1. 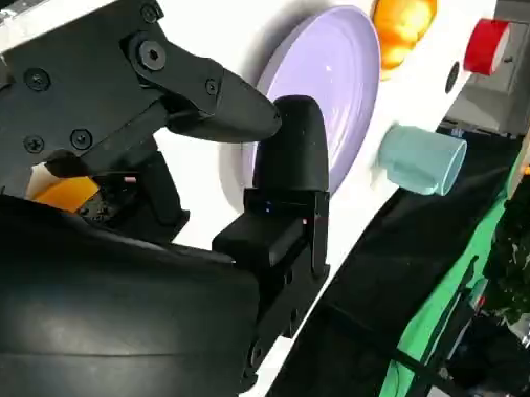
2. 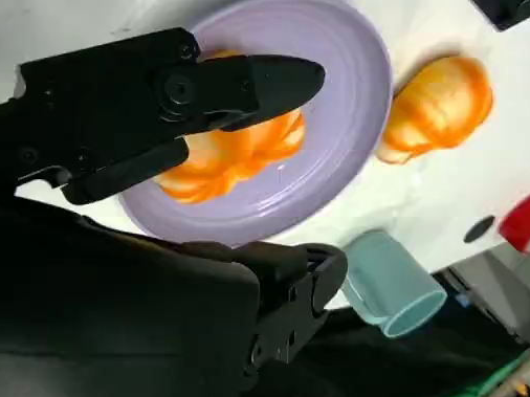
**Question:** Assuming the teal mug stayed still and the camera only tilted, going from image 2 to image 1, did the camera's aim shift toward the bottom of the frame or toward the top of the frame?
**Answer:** toward the bottom of the frame

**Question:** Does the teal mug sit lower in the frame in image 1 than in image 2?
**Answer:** no

